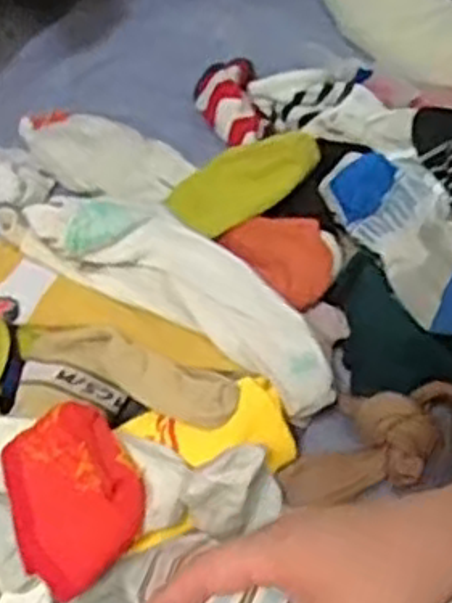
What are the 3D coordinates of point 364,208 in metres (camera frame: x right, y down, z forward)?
(0.096, -0.064, 0.647)

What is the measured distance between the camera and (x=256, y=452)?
48.7 centimetres

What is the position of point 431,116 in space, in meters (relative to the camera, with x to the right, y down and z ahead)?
(0.148, -0.131, 0.672)

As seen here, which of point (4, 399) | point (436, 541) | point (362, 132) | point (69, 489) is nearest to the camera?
point (436, 541)

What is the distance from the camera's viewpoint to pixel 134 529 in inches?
19.29

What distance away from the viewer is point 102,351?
575 millimetres

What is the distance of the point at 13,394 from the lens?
59.3 cm

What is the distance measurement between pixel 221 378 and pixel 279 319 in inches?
2.21

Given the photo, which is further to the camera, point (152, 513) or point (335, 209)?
point (335, 209)

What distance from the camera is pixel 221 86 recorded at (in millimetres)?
785

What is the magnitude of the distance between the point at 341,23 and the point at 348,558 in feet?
2.025

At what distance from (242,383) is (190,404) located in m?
0.037

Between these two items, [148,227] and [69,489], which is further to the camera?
[148,227]

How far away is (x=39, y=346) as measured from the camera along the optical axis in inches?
23.21

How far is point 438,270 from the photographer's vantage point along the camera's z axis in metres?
0.579

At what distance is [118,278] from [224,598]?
0.832 ft

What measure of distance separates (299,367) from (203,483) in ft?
0.406

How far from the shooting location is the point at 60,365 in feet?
1.884

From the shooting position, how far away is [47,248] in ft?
1.932

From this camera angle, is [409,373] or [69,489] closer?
[69,489]

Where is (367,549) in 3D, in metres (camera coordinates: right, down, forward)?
(0.061, 0.106, 0.384)

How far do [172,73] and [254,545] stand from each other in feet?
1.838

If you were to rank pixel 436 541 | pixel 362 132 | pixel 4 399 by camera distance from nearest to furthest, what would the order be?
pixel 436 541, pixel 4 399, pixel 362 132
